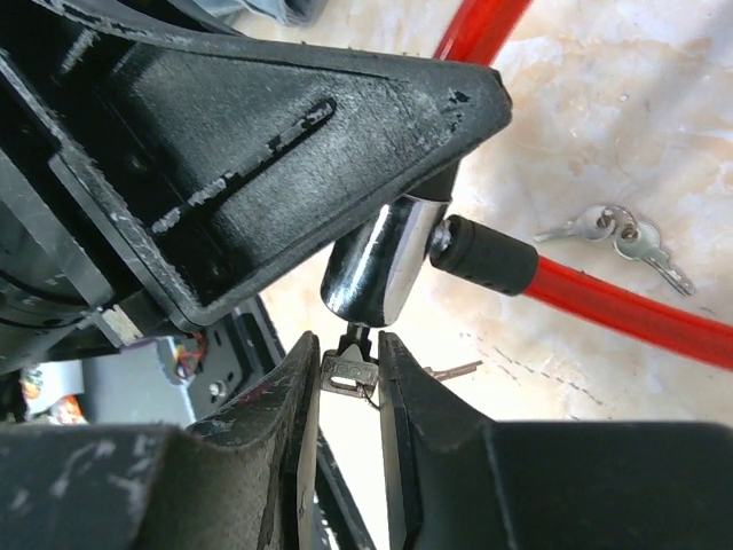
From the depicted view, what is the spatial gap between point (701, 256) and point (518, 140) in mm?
85

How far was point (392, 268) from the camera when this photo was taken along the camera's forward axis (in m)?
0.11

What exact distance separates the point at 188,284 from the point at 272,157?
0.111 feet

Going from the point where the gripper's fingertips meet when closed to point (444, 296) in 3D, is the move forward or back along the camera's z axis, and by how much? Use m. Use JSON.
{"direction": "forward", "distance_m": 0.076}

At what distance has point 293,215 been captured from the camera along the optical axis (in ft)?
0.34

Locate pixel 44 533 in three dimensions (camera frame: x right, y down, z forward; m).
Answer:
(-0.021, 0.017, 0.029)

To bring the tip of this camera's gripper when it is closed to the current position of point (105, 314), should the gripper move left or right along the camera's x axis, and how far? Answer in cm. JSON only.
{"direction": "left", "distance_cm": 5.4}

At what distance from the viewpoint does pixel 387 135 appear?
0.09 m

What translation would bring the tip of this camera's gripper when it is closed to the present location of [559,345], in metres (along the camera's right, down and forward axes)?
(0.084, 0.008, 0.037)

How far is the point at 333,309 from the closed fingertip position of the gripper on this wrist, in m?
0.03

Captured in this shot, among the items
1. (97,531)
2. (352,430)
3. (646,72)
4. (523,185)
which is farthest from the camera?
(352,430)

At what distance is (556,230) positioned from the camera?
0.19 meters

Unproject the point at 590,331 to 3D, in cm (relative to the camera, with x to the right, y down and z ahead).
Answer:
(8.9, 2.1, 17.7)

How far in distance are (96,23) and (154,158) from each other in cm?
2.8

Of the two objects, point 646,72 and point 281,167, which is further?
point 646,72

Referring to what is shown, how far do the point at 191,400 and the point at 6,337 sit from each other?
28.0cm

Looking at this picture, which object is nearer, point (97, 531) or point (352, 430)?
point (97, 531)

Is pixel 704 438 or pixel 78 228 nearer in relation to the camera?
pixel 704 438

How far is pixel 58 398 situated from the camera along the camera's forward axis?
0.61 m

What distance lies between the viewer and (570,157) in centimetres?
18.2

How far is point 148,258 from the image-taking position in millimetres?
98

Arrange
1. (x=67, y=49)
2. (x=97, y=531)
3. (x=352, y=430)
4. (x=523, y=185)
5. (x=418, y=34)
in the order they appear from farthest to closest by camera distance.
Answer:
(x=352, y=430)
(x=418, y=34)
(x=523, y=185)
(x=67, y=49)
(x=97, y=531)

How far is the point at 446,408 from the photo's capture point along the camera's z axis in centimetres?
8.3

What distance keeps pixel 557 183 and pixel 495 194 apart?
28 millimetres

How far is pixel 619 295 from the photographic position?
108mm

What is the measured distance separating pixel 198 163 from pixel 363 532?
244mm

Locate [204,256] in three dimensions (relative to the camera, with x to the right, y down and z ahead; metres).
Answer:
(-0.038, -0.005, 0.106)
